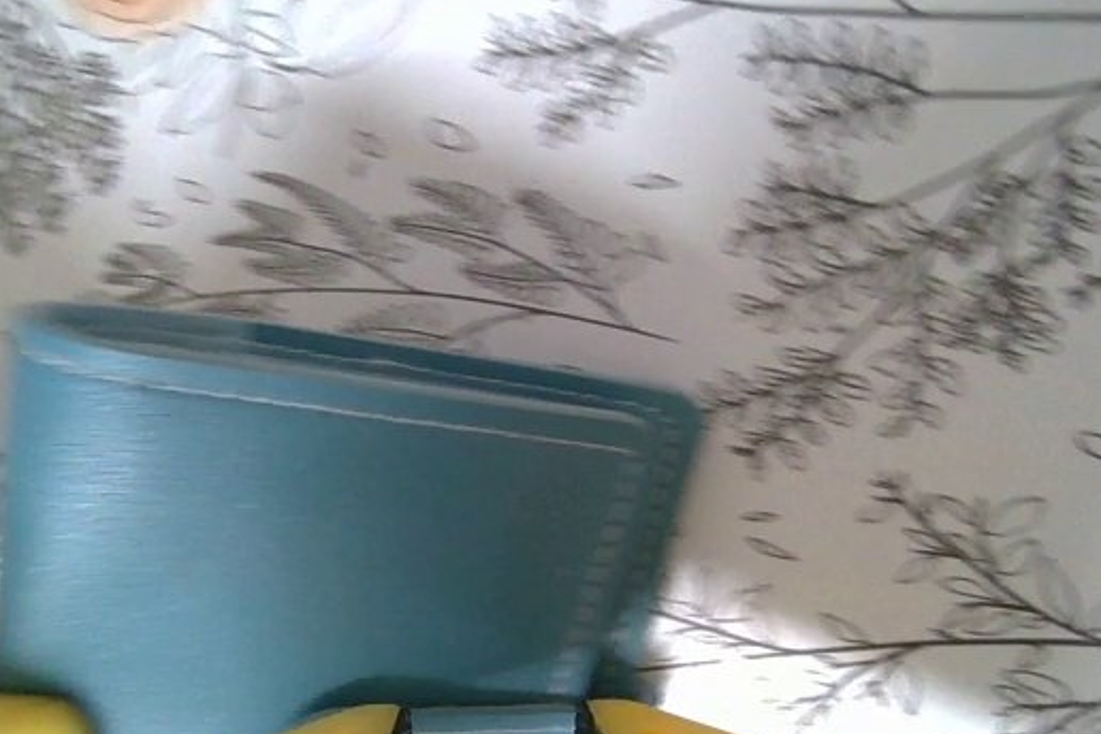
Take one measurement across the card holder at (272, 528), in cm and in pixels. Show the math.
Real span: about 8.1 cm
Edge pixels: (0, 538), (645, 599)
Span in the image = sqrt((645 - 0)^2 + (599 - 538)^2) = 648 px
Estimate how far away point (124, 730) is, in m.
0.100
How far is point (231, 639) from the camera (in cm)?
9.6
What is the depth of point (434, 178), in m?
0.117
